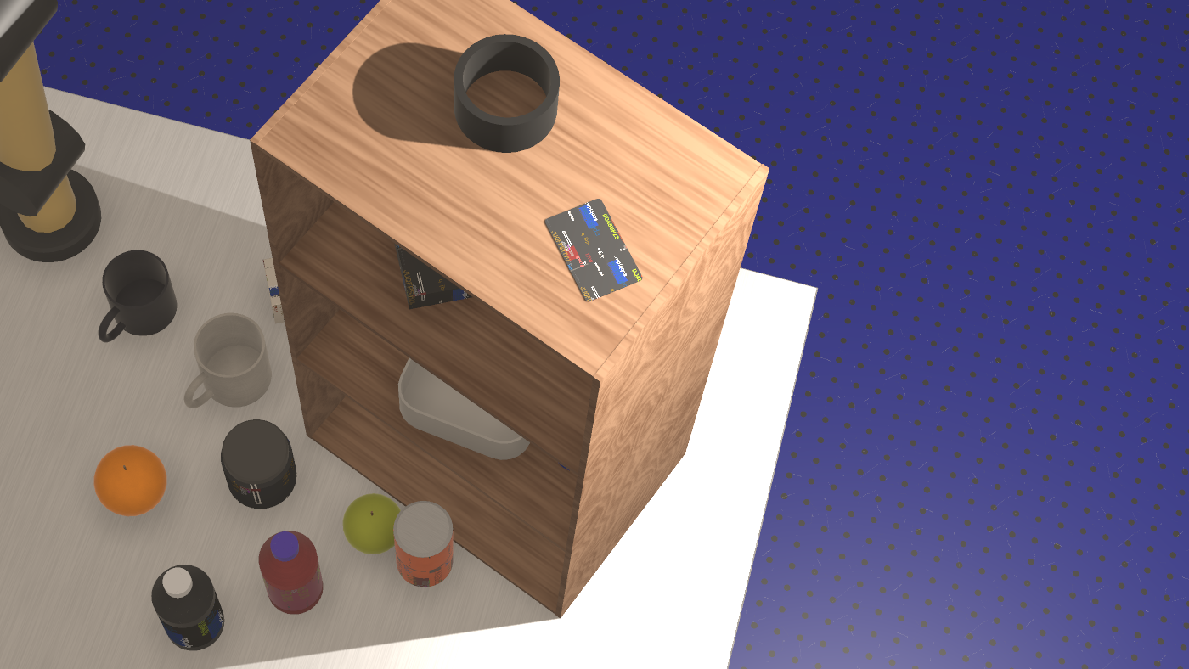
Operator: Say which is more distant from the camera: the point at [1055, 207] or the card seen at [594, 250].
Robot: point at [1055, 207]
Operator: Find the distance between the point at [459, 267] and the camera. Answer in centimetres. Digits only.
Robot: 170
Operator: Could you check if the bottle seen at [188, 607] is closer to the camera than 400 centimeters?
Robot: yep
Operator: Along the viewing direction, how far away is the point at [608, 370] in centimetres? Digits only.
Robot: 167
Operator: What distance is the point at [600, 258] from the camera at in centimetres? Digits only.
Robot: 171
Operator: Is the mug seen at [230, 362] nearer to the point the photo was taken from than the point at [499, 287]?
Robot: nope
Operator: quick q: the point at [98, 293] under 350 centimeters from the cam?
Robot: yep
